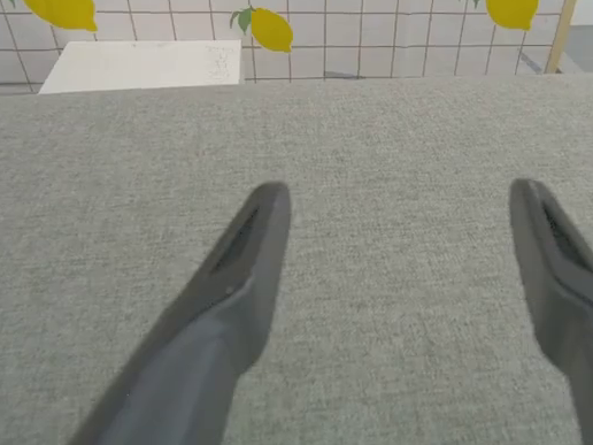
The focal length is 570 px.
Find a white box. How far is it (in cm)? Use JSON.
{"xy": [144, 67], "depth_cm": 70.4}
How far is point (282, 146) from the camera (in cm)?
23.0
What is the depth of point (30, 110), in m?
0.25
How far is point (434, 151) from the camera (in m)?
0.23
